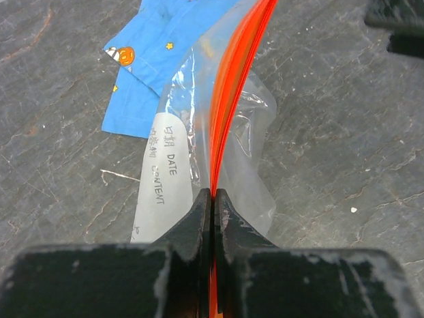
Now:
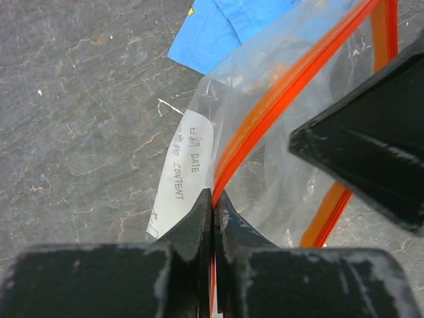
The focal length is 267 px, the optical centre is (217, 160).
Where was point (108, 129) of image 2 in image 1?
[54, 213]
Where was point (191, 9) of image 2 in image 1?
[115, 86]
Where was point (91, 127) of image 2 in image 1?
[35, 216]
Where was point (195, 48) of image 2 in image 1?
[126, 116]
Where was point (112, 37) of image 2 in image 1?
[44, 126]
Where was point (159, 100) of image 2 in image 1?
[102, 171]
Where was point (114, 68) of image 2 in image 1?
[52, 153]
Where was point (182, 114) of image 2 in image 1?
[127, 178]
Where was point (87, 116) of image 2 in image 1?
[30, 206]
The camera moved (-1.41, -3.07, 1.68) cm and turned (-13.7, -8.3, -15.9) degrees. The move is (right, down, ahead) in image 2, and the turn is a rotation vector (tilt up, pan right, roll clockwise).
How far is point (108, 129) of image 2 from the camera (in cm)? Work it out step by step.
Same point in image 1: (54, 213)
Lens distortion: small
Corrected for the turn = (54, 213) rotated by (13.7, 8.3, 15.9) degrees = (104, 110)
Shift in y = 110 - 129 = -19 px
Pixels from centre = 110 - 160 = -50 px
Depth = (focal length * move down - pixels from centre * move ahead) / shift = (267 * (-3.07) - (-50) * 1.68) / (-19) = (-819.69 - (-84)) / (-19) = -735.69 / (-19) = 38.7 cm
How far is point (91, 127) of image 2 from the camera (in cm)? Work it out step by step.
Same point in image 1: (35, 216)
Lens distortion: small
Corrected for the turn = (35, 216) rotated by (13.7, 8.3, 15.9) degrees = (87, 108)
Shift in y = 108 - 127 = -19 px
Pixels from centre = 108 - 160 = -52 px
Depth = (focal length * move down - pixels from centre * move ahead) / shift = (267 * (-3.07) - (-52) * 1.68) / (-19) = (-819.69 - (-87.36)) / (-19) = -732.33 / (-19) = 38.5 cm
